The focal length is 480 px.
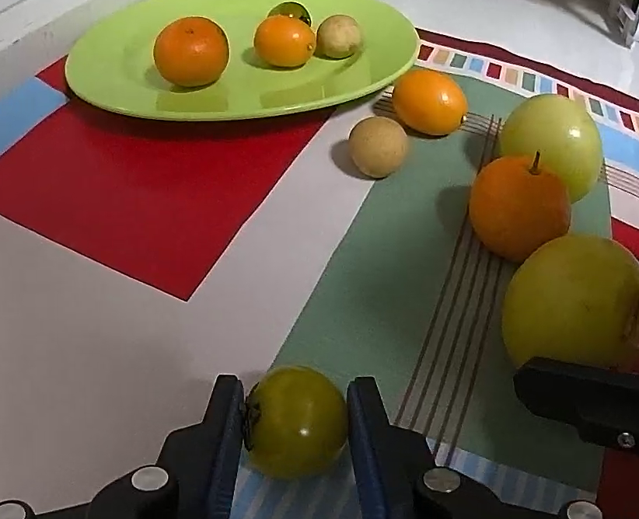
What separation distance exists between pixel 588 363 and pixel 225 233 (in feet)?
0.44

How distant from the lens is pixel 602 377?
10.1 cm

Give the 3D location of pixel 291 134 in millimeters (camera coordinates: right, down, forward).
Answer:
(-13, -61, 226)

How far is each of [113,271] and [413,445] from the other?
127 millimetres

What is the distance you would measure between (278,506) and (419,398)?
0.05 metres

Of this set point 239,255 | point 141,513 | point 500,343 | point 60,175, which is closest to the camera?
point 141,513

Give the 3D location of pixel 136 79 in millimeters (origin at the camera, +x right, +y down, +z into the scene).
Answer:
(-104, -104, 246)

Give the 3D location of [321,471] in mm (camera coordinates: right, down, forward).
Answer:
(1, 59, 123)

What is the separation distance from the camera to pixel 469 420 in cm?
13.4

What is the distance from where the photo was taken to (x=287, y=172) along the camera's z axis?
207mm

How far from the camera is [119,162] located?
210 millimetres

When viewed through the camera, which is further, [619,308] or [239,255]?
[239,255]

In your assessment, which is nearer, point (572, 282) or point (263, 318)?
point (572, 282)

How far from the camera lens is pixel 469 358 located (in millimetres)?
148

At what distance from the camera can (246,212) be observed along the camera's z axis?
0.19 metres

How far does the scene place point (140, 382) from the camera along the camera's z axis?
0.14m

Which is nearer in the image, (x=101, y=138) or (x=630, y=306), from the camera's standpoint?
(x=630, y=306)

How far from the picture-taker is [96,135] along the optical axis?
0.23 metres

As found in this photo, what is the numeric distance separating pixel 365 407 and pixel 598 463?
0.282ft

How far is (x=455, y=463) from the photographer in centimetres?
12.5

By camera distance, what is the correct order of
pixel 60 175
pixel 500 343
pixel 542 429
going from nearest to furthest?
pixel 542 429, pixel 500 343, pixel 60 175
